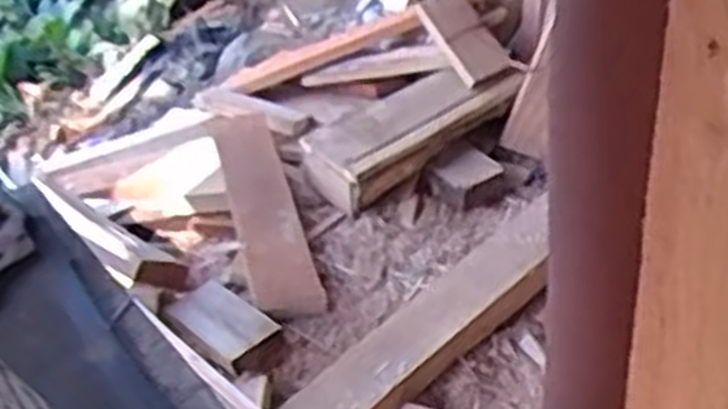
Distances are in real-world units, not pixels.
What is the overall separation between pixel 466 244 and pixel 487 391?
13.80 inches

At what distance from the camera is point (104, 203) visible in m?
2.048

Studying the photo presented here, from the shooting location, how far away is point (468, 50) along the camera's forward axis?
2.021 m

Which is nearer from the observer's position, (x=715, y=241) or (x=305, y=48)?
(x=715, y=241)

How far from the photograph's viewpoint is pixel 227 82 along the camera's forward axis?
2356 millimetres

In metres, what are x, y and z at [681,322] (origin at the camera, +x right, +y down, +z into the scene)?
(0.078, 0.029, 0.248)

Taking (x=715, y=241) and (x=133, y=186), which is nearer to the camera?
(x=715, y=241)

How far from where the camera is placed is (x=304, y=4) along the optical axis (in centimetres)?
263.5

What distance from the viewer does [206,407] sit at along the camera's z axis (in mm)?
778

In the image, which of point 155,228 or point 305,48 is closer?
point 155,228

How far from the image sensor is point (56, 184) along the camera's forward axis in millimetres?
2172

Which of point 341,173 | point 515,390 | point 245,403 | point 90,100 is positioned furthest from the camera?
point 90,100

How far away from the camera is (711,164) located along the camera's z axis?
0.220 meters

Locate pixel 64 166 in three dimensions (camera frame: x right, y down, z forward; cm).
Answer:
(-67.7, -8.6, 232.8)

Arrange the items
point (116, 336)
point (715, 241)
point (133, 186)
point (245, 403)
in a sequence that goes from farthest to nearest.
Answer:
point (133, 186) → point (245, 403) → point (116, 336) → point (715, 241)

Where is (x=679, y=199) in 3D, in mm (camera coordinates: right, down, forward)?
(72, -1, 232)

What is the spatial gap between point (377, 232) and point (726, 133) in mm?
1656

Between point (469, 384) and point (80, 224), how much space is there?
78.3 cm

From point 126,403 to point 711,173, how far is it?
632 millimetres

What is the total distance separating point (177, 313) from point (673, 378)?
4.816 feet

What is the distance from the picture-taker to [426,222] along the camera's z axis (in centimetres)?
188.7

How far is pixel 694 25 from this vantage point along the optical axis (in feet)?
0.690

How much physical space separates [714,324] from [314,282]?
1.522 m
